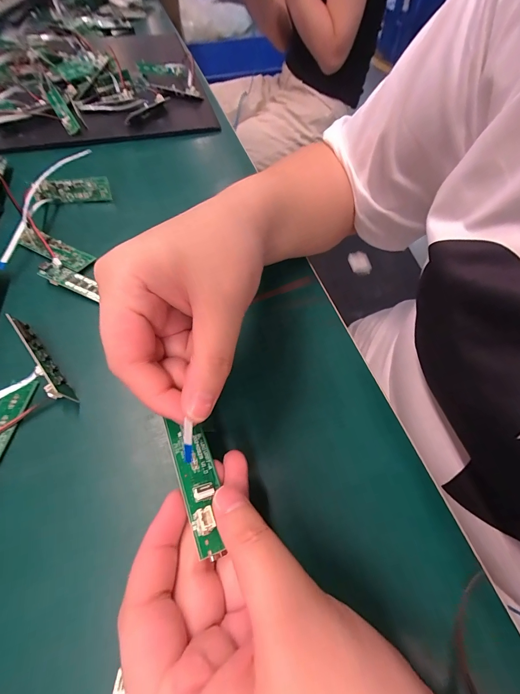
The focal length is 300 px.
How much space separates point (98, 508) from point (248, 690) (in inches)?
5.15

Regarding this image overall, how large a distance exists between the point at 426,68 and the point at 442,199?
0.280 feet

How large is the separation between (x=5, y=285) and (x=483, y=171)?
0.351 metres

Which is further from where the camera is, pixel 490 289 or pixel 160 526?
pixel 490 289

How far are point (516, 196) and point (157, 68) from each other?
0.592 meters

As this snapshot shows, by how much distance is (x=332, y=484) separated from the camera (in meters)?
0.189

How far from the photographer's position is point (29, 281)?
264 millimetres

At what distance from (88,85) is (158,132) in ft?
0.463

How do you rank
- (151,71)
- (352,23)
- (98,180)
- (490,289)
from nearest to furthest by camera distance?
(490,289) < (98,180) < (151,71) < (352,23)

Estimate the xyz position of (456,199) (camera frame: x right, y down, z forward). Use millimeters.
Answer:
(122, -91, 188)

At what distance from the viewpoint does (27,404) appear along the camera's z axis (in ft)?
0.660

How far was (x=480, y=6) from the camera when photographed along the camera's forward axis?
0.163m

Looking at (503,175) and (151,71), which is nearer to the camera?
(503,175)

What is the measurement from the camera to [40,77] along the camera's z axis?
0.466 meters

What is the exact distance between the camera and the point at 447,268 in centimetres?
18.0

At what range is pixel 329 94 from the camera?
770mm

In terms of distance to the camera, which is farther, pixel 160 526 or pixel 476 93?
pixel 476 93

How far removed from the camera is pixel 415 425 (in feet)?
0.797

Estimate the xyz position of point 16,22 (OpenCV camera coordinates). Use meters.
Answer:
(-0.593, -0.791, 0.739)

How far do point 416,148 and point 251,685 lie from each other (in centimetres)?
29.3

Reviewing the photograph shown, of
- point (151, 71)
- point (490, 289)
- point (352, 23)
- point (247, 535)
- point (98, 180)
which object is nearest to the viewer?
point (247, 535)

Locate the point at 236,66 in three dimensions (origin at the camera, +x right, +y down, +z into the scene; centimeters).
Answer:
(-8.9, -103.8, 112.0)

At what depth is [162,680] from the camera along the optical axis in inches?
3.35
